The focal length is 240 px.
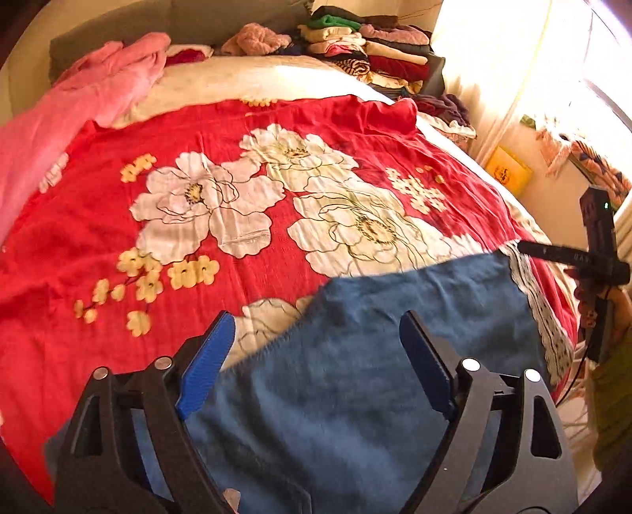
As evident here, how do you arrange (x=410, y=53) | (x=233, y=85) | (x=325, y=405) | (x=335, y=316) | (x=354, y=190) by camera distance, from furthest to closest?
(x=410, y=53) > (x=233, y=85) > (x=354, y=190) > (x=335, y=316) > (x=325, y=405)

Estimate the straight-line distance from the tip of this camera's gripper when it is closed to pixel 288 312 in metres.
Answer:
0.050

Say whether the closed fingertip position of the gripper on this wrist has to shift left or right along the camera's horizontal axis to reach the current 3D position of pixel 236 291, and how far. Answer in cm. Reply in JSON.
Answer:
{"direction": "left", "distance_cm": 6.0}

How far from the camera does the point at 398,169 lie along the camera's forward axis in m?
0.351

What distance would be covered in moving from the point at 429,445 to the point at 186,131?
44.6 cm

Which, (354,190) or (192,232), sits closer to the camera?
(192,232)

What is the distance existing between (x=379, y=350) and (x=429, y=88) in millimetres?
1920

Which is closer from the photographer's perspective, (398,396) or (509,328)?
(398,396)

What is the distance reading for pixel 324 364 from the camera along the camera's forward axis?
14.3 cm

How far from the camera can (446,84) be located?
1.306m

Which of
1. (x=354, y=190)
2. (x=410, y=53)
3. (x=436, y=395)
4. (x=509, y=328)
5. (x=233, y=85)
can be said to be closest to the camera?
(x=436, y=395)

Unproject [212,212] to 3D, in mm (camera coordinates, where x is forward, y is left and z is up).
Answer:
(216, 98, 38)

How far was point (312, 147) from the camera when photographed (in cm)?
32.8

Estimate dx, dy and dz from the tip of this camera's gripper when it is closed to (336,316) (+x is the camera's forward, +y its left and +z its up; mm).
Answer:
(31, -15, -9)

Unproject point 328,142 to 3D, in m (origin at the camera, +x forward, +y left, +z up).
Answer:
(0.351, -0.020, 0.169)

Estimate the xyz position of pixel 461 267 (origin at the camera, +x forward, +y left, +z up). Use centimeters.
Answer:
(21.4, -14.8, -1.5)

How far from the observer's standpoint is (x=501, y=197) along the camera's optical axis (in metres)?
0.350

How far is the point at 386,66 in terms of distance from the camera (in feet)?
4.114

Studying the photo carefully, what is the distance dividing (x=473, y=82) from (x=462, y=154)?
140.8cm

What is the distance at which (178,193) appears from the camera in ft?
0.722

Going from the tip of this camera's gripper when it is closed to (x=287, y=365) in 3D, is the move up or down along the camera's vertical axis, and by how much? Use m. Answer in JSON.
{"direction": "down", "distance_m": 0.034}

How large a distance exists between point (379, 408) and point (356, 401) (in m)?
0.018

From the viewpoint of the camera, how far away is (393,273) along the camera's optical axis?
196 mm

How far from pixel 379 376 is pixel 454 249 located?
0.179 metres

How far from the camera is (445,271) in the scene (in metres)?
0.209

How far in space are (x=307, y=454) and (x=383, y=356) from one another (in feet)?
0.278

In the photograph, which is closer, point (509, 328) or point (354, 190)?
point (509, 328)
